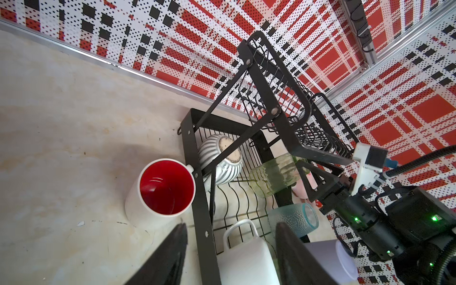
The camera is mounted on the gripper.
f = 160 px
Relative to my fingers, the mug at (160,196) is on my left.
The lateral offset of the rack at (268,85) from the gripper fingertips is 51 mm to the right.
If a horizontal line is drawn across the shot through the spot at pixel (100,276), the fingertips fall above it.
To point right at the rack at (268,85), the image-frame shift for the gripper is up.
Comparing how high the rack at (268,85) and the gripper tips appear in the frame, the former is higher.
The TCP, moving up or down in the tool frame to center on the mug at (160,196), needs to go 126 mm down.
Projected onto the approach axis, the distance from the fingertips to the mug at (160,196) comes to 153 mm.
